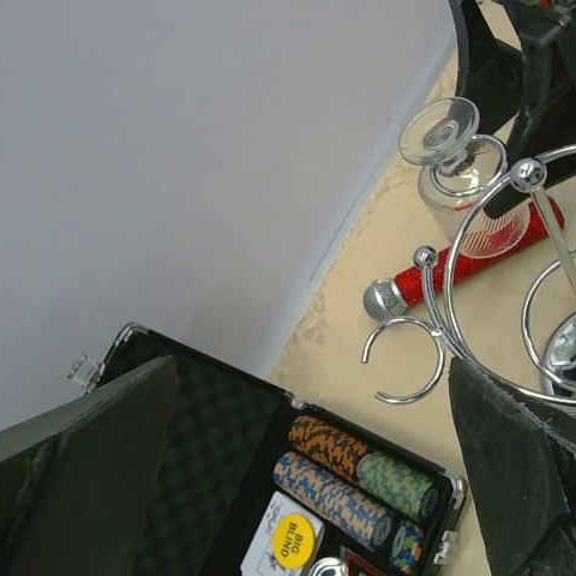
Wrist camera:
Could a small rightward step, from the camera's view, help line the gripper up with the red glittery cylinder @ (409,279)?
Yes
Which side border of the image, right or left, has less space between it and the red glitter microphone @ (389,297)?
Right
